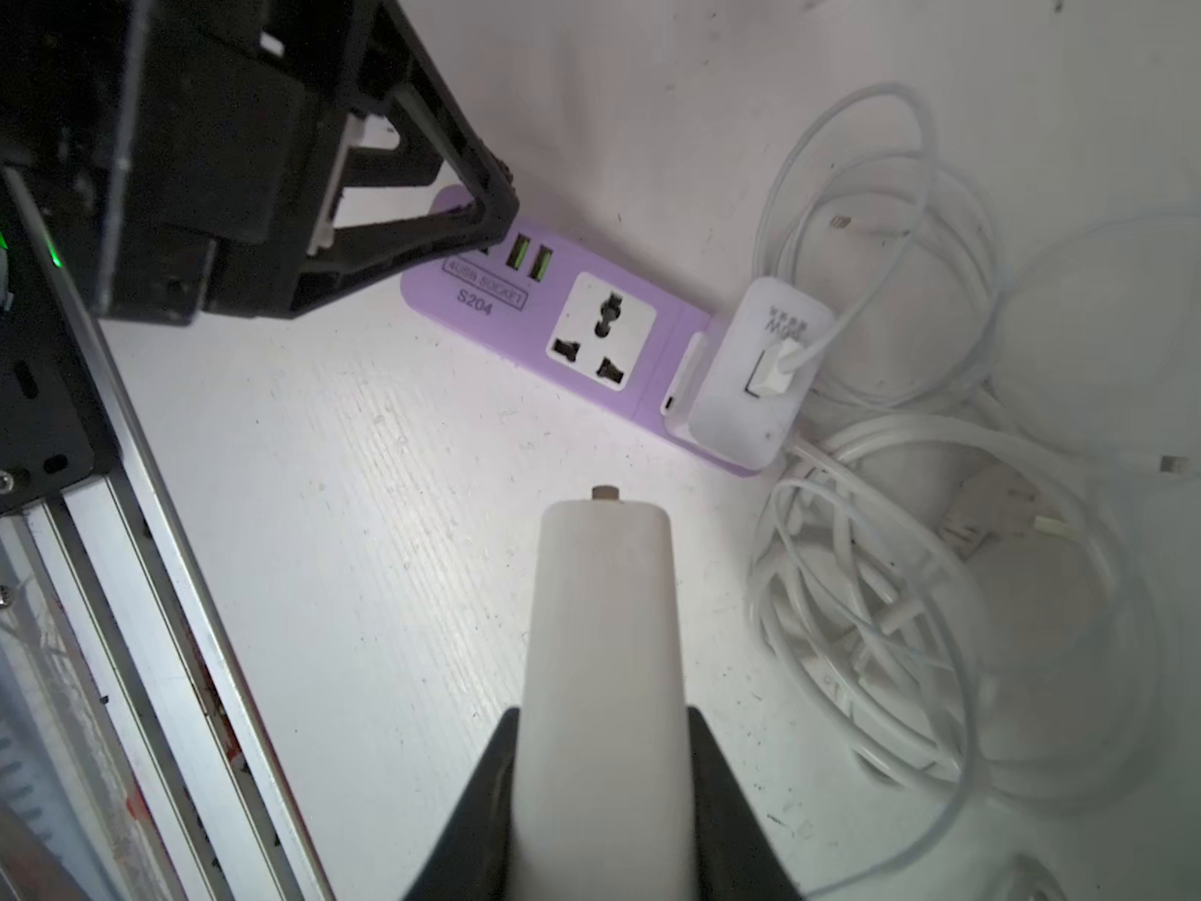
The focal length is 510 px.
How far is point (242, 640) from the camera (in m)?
0.230
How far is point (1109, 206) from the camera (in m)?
0.226
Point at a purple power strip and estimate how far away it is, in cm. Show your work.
Location: (477, 295)
Endpoints: (569, 390), (630, 273)
Span in pixels = √((630 - 569)² + (390 - 273)²) = 132 px
True span ≈ 4.8 cm
Distance = focal length · true span / span in pixels = 510 · 4.8 / 132 = 18.5 cm
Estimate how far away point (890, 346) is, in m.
0.228
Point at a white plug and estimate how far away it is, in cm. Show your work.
Location: (736, 408)
Endpoints: (713, 454), (795, 288)
Span in pixels = √((795 - 713)² + (454 - 288)²) = 185 px
True span ≈ 5.1 cm
Distance = focal length · true span / span in pixels = 510 · 5.1 / 185 = 14.1 cm
